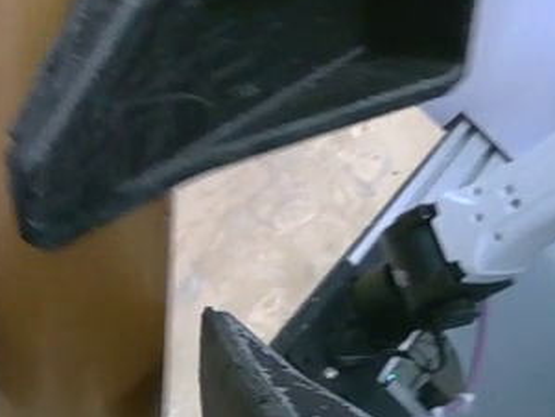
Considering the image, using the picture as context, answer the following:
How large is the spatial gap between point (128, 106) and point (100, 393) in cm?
5.1

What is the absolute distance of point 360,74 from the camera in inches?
4.69

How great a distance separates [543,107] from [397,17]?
0.80m

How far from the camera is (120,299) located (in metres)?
0.11

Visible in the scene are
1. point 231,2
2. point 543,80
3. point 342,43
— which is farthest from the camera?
point 543,80

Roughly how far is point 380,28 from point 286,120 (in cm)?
2.4

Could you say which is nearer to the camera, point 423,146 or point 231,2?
point 231,2

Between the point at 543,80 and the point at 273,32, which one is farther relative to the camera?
the point at 543,80

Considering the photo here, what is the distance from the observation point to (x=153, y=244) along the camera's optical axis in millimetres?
113

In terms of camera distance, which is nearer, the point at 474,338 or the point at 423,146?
the point at 474,338

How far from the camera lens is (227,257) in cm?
69.1

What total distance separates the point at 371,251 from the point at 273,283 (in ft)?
0.38

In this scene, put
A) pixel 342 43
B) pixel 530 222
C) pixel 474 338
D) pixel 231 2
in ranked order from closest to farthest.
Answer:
pixel 231 2, pixel 342 43, pixel 530 222, pixel 474 338

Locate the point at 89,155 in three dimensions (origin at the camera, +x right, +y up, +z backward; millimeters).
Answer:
(-20, 6, -84)

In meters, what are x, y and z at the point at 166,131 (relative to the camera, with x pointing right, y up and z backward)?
(-0.013, 0.009, -0.093)

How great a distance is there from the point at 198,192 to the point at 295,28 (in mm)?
603

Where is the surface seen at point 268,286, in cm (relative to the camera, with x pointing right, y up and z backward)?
(-1.1, -6.7, -69.7)

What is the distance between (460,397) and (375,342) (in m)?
0.10

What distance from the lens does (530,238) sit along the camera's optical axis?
584 mm

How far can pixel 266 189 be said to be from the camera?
74.9cm

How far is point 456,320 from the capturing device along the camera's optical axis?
2.159 feet

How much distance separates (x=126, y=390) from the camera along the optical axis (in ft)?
0.39

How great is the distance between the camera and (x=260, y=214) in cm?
73.1
